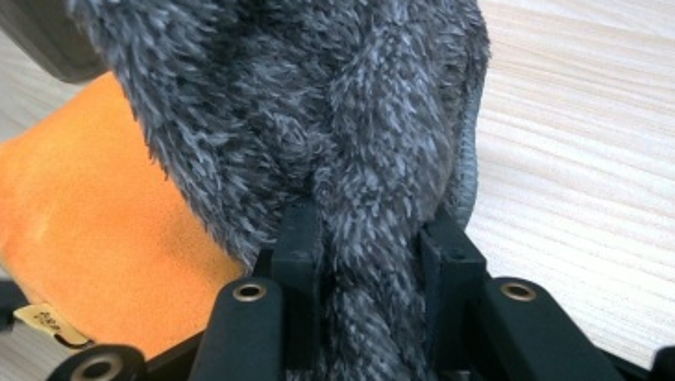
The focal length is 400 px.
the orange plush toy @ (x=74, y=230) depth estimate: 0.14 m.
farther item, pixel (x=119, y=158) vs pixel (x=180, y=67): Pixel (x=119, y=158).
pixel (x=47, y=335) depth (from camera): 0.18 m.
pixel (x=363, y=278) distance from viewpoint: 0.08 m.
